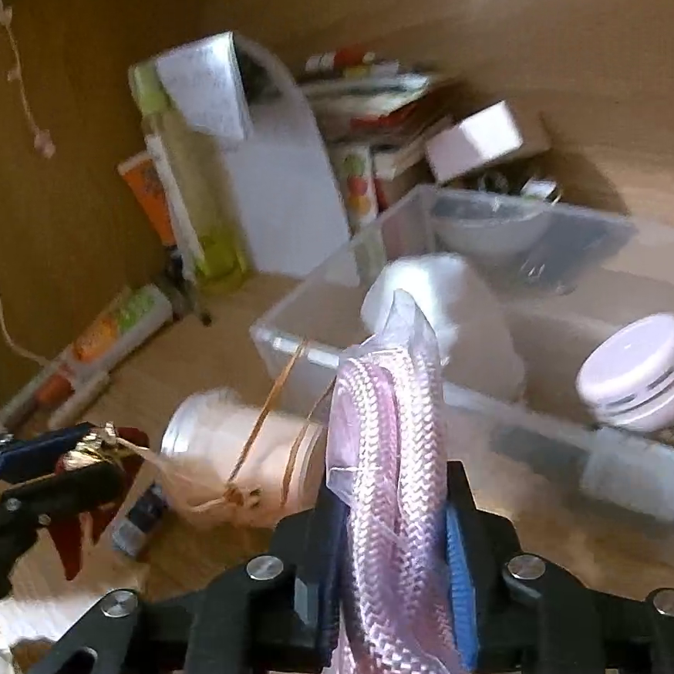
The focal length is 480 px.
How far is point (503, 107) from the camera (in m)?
0.277
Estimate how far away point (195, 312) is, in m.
0.393
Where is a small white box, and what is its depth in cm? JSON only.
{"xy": [478, 137], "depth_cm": 29.6}
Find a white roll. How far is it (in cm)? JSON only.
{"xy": [443, 303], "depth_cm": 19.5}
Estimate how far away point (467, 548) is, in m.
0.084
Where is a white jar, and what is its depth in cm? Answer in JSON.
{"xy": [235, 442], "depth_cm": 19.2}
